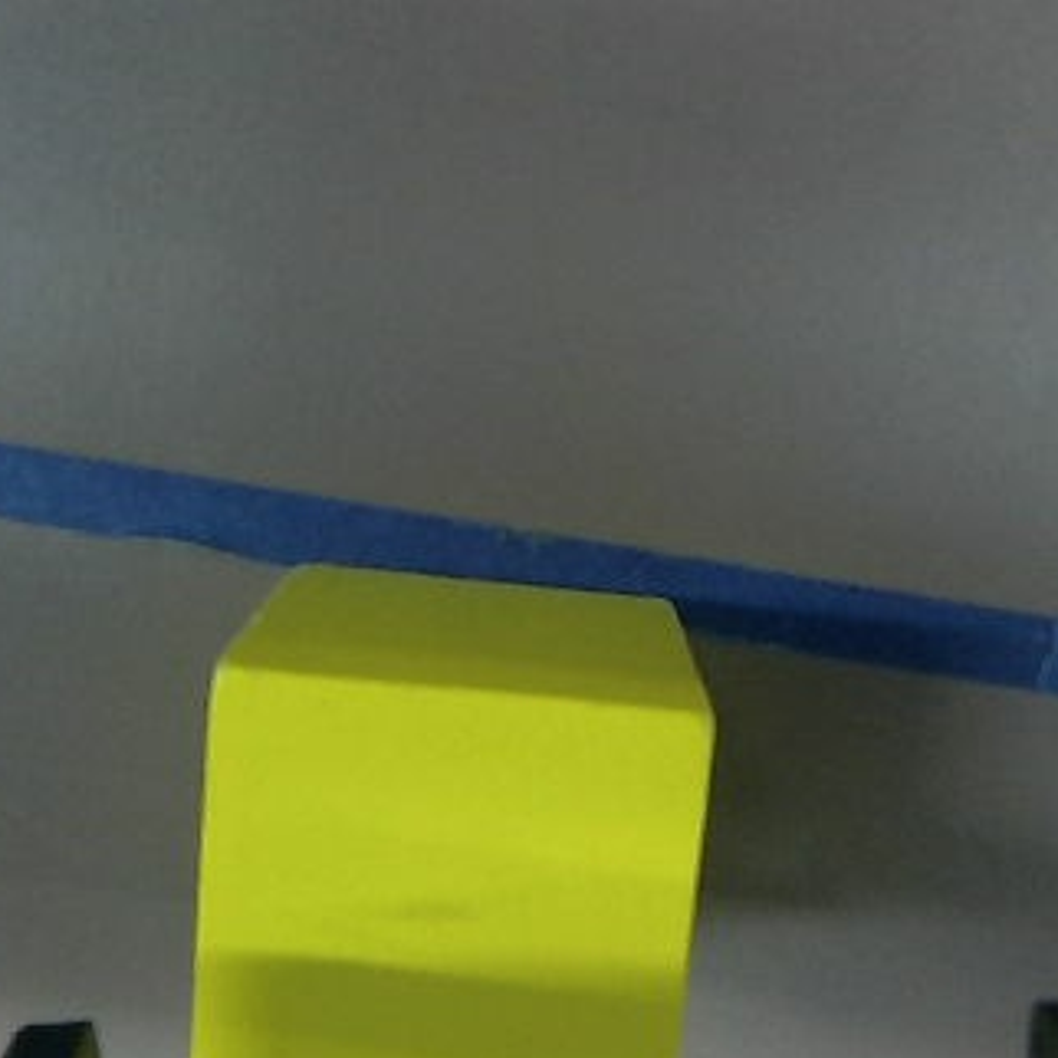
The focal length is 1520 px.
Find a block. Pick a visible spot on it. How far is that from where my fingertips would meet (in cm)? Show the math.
Where the fingertips would meet: pixel (553, 1047), depth ≈ 16.0 cm
Block: pixel (455, 855), depth ≈ 15.2 cm
Forward = object depth - fingertip depth = 15.2 - 16.0 = -0.8 cm
Right of the fingertips ≈ -1.0 cm
Down from the fingertips ≈ -2.2 cm
Distance = √(forward² + right² + down²) = √((-0.8)² + (-1.0)² + (-2.2)²) = 2.5 cm
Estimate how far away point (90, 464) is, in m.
0.199
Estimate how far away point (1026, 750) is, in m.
0.197
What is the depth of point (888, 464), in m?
0.193
